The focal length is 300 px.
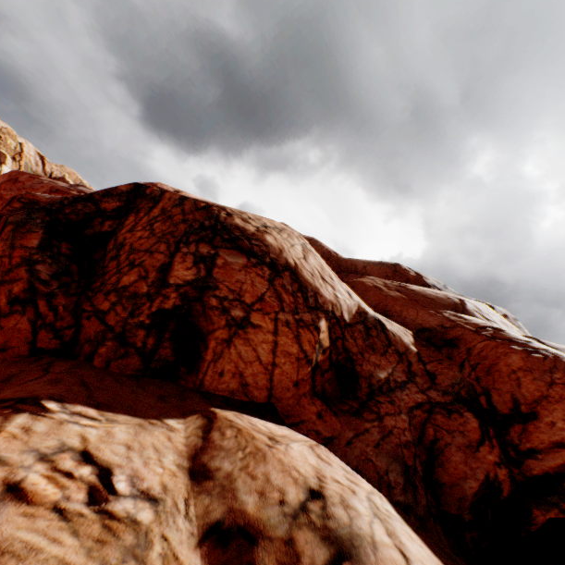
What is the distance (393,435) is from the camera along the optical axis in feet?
29.9

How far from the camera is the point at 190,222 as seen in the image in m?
9.13

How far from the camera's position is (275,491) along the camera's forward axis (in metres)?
4.86

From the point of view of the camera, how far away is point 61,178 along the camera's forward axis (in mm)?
59852

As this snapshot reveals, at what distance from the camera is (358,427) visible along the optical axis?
8.92m

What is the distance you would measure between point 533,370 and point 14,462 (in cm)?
1357

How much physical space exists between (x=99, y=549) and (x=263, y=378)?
522 cm

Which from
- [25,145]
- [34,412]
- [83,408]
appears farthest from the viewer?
[25,145]

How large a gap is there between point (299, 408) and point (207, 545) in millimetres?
4989

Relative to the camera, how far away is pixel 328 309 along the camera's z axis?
9.62 meters

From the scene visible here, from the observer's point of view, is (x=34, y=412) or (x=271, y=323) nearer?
(x=34, y=412)

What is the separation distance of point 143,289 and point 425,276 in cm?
2077

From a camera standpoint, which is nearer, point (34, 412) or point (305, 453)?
point (34, 412)

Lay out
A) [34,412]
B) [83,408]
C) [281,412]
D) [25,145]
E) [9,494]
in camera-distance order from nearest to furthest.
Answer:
[9,494]
[34,412]
[83,408]
[281,412]
[25,145]

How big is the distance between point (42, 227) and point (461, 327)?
16332mm

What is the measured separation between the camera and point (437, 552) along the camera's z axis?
5.12 meters

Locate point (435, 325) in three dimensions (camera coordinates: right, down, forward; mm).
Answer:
(7269, 2078, 14022)

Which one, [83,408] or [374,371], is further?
[374,371]

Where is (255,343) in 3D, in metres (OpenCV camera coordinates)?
(-0.76, 1.73, 8.38)

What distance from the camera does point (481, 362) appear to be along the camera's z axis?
445 inches

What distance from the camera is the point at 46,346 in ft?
24.6

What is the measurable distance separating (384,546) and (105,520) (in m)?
3.98

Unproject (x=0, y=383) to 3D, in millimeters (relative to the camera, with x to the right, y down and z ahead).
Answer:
(-5790, 2074, 6121)
